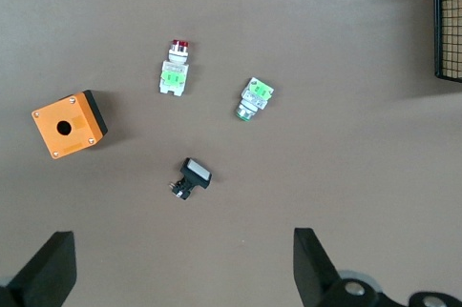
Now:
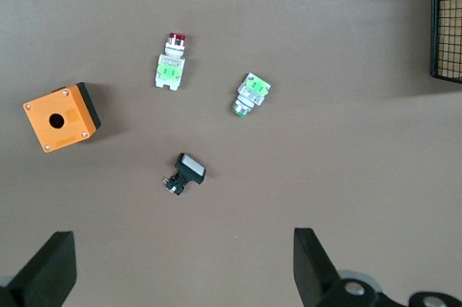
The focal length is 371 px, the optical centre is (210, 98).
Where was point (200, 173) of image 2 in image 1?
[206, 177]
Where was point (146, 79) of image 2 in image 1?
[151, 86]
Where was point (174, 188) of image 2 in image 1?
[180, 192]
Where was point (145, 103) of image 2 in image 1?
[150, 109]
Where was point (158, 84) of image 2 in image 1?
[163, 90]
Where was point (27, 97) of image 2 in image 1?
[35, 105]
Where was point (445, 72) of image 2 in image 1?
[449, 73]
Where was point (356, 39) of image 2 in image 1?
[358, 41]
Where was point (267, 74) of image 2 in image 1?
[270, 78]
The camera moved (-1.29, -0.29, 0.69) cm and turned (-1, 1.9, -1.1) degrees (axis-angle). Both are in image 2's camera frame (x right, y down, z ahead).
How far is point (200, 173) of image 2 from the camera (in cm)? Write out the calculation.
In image 1: (206, 177)
Lens distortion: small
Without the rotation = (206, 177) rotated by (1, -1.9, 1.1) degrees = (192, 170)
Disparity in x = 192 - 200 = -8 px, too small to triangulate
Estimated depth ≈ 57.8 cm
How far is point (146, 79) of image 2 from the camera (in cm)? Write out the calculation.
In image 1: (151, 86)
Lens distortion: small
Without the rotation = (151, 86) rotated by (1, -1.9, 1.1) degrees = (139, 78)
Disparity in x = 139 - 146 = -7 px, too small to triangulate
Estimated depth ≈ 57.3 cm
